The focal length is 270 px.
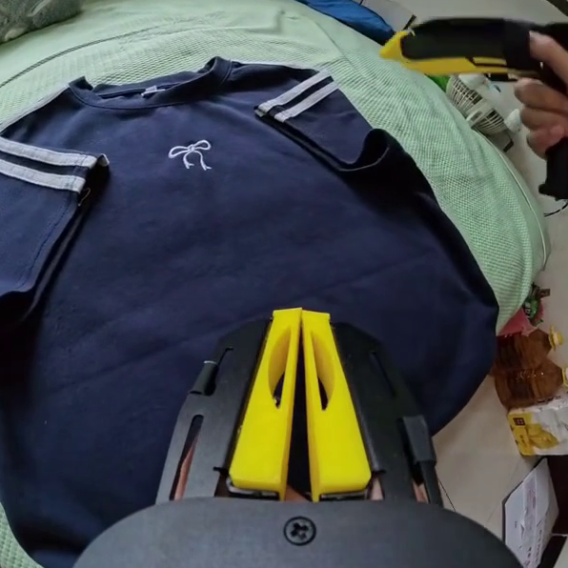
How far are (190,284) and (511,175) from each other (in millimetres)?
955

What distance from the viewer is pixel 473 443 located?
90.5cm

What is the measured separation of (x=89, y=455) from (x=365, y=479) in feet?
0.661

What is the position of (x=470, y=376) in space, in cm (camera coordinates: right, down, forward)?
(22.7, 10.6, 26.1)

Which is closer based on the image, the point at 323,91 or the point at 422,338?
the point at 422,338

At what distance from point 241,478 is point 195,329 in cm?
16.0

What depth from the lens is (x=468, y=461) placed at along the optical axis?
34.03 inches

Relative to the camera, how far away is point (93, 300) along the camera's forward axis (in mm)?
191

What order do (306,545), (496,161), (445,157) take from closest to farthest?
(306,545)
(445,157)
(496,161)

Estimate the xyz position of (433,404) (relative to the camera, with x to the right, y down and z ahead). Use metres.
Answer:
(0.166, 0.130, 0.247)

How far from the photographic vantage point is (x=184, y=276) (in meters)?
0.219

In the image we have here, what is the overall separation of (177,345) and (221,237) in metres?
0.103

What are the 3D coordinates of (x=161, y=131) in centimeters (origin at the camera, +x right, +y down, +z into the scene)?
(-14.2, -18.0, 27.0)

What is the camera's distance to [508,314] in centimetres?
41.7

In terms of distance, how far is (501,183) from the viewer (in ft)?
1.840

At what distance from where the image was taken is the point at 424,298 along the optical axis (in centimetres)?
27.5

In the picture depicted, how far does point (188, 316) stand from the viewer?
20.6 cm

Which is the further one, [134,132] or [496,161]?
[496,161]

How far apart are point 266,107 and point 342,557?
40.7cm

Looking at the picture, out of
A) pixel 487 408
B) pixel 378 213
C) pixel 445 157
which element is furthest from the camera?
pixel 487 408

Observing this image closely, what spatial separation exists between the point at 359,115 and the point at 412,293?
29.1cm

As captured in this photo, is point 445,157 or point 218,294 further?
point 445,157

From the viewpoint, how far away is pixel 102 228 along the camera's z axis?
0.214 metres
